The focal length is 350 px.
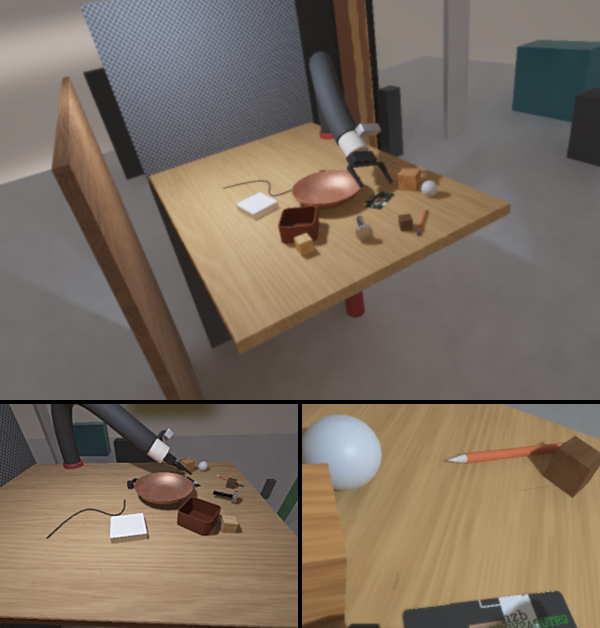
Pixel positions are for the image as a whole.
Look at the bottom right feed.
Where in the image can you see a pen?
(506, 454)

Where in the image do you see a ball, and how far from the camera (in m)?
(342, 450), 0.177 m

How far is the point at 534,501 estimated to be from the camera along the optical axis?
0.779 feet

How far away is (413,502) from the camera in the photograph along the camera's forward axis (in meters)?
0.212

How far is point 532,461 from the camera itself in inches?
10.57

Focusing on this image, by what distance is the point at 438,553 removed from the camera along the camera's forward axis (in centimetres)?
19.1

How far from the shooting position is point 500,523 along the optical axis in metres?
0.216

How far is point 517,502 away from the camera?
233mm

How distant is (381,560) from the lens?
18.0 centimetres

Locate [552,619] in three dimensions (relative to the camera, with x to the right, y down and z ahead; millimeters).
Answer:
(52, 53, 177)

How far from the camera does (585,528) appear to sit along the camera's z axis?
0.231 meters

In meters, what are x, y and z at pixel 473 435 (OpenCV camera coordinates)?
(0.018, -0.063, 0.274)
